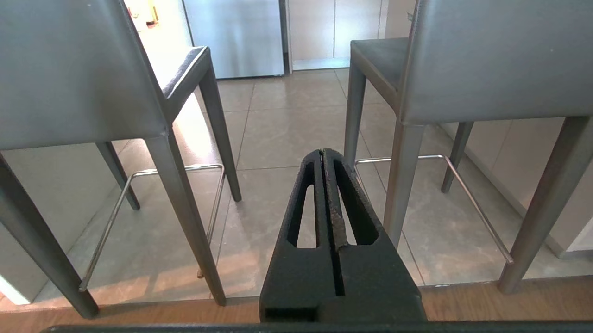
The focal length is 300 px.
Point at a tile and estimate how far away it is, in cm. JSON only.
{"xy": [305, 89], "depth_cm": 195.6}
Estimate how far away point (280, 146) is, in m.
1.421
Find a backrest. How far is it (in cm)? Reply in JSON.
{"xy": [81, 97], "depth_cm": 44.5}
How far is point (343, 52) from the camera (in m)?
2.170
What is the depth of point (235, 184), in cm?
107.5
